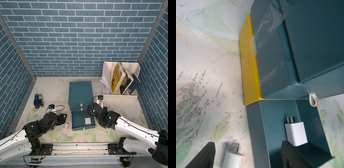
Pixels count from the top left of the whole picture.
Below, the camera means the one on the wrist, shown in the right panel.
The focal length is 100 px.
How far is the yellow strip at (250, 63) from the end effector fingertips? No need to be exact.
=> Approx. 6 in.
